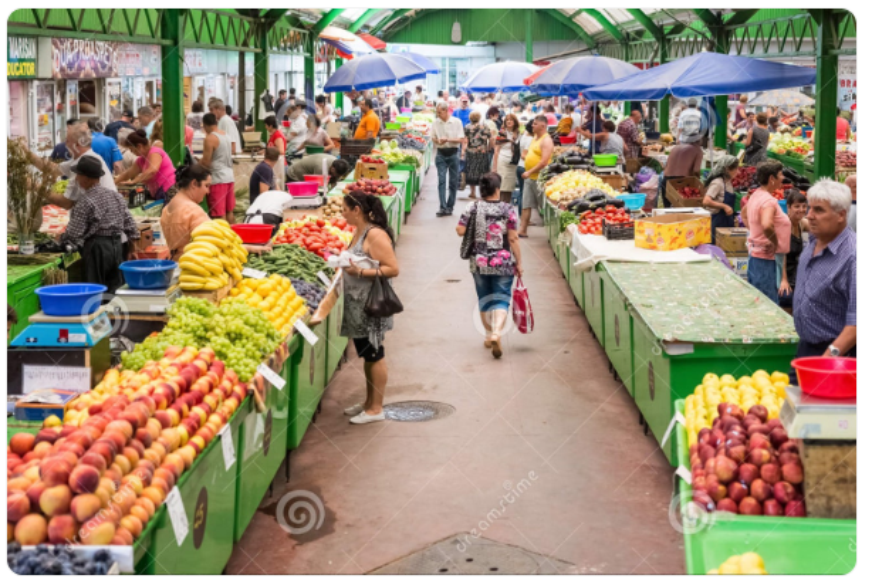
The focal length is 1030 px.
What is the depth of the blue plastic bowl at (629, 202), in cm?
1307.8
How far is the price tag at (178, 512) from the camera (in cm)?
409.0
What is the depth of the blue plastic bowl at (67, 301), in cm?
519.1
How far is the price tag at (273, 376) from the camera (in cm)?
582.2
